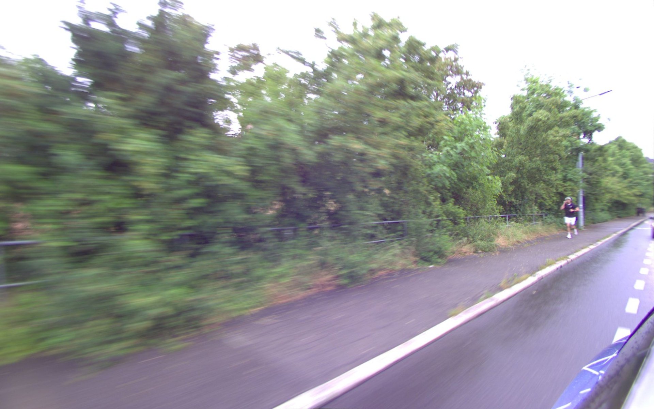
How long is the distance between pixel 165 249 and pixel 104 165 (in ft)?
4.42

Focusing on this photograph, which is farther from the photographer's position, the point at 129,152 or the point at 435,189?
the point at 435,189

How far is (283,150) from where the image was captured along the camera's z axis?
541 centimetres

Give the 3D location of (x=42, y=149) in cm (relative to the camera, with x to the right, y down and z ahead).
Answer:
(-345, -61, 415)

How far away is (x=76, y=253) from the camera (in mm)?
4358

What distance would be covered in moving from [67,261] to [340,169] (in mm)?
4615

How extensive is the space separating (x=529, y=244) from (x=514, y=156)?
4287mm

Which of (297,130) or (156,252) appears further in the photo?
(297,130)

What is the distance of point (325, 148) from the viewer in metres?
5.82

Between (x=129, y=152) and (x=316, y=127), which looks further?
(x=316, y=127)

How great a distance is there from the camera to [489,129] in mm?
9756

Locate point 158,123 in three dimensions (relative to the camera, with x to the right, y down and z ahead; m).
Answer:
(-2.25, -1.03, 4.66)

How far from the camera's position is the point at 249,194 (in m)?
5.56

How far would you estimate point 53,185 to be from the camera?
4181 mm

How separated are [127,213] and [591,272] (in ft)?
30.2

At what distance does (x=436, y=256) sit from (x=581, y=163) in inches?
792

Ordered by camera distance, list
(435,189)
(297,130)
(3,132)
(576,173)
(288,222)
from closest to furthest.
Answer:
(3,132), (297,130), (288,222), (435,189), (576,173)

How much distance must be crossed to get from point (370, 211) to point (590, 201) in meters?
26.1

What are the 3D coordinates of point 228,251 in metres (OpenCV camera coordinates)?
(-1.54, 0.80, 5.50)

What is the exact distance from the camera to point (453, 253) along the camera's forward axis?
9336mm

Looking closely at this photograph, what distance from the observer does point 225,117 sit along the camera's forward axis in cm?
619

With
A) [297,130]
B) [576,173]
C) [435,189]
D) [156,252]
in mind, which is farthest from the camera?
[576,173]

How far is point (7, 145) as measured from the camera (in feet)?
12.9
